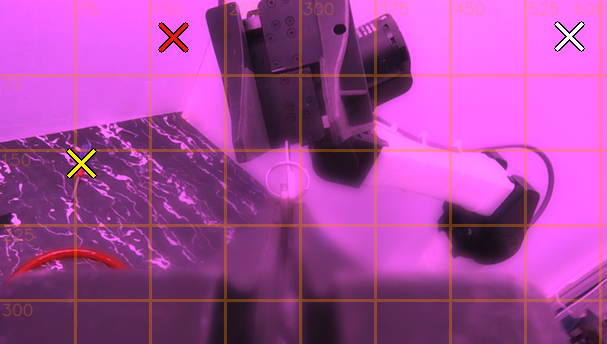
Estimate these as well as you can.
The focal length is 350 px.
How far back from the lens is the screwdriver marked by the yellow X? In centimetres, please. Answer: 70.0
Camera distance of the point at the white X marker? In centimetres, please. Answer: 62.2
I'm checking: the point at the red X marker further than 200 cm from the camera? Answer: Nope
